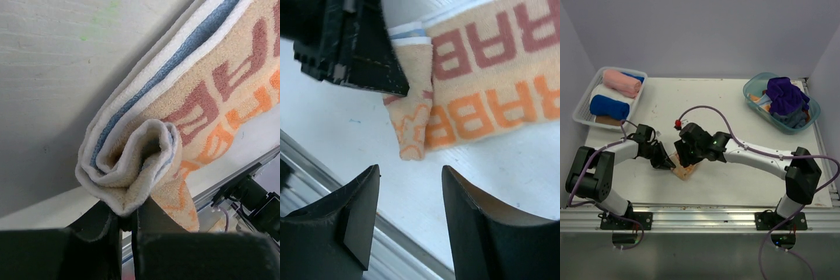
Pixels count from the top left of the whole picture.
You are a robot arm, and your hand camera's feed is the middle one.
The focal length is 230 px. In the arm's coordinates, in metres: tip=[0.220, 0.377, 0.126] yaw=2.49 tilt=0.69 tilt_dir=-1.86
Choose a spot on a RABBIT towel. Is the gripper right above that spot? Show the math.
RABBIT towel: pixel (501, 76)
Where the gripper would land: (440, 136)
Offset right in the image ≈ 0.058 m
Offset up in the image ≈ 0.064 m
Image right, in the arm's axes = (cos(yaw), sin(yaw)) = (cos(2.49), sin(2.49)) = (-0.795, 0.606)
Image up, in the arm's axes = (-sin(yaw), cos(yaw)) = (-0.606, -0.795)
Move = offset right × image right + offset up × image up = 0.058 × (-0.795, 0.606) + 0.064 × (-0.606, -0.795) = (-0.085, -0.016) m
Goal = tip + move = (0.220, 0.377) + (-0.085, -0.016) = (0.135, 0.361) m
Distance to move = √((-0.085)² + (-0.016)²) = 0.086 m
Lined up (within 0.02 m)? 0.086 ≥ 0.02, so no
